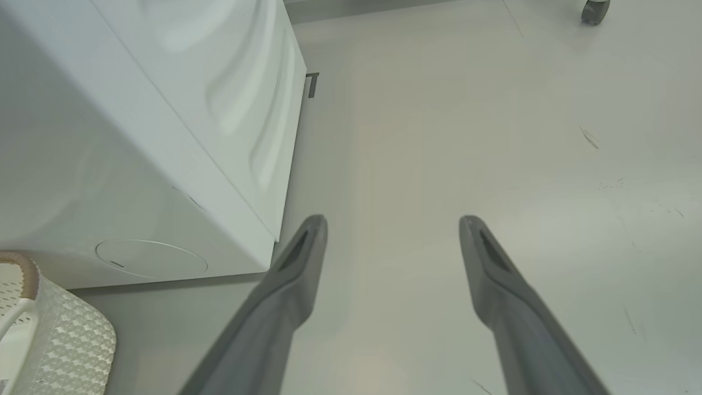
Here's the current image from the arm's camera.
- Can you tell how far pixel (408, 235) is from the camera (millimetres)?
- 464 millimetres
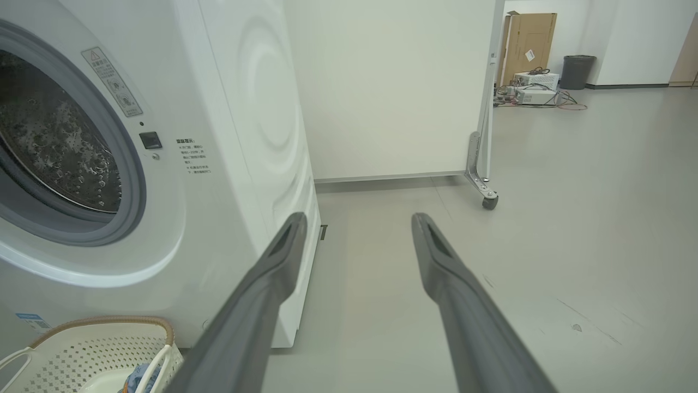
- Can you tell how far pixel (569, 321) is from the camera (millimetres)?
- 571 millimetres
